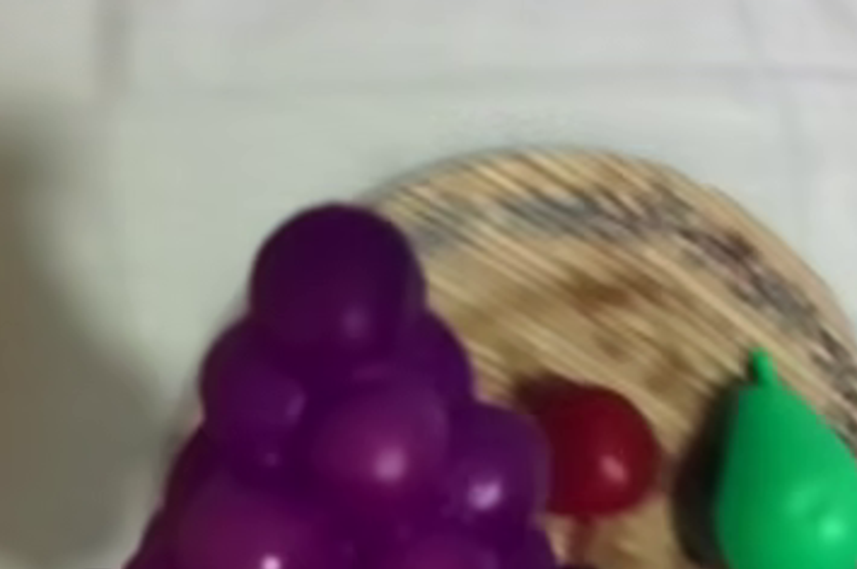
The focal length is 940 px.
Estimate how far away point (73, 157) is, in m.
0.315
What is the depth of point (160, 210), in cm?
32.2
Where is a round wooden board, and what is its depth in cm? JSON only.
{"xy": [614, 283], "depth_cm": 34.6}
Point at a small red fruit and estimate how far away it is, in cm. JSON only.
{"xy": [597, 432], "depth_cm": 30.7}
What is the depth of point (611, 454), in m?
0.307
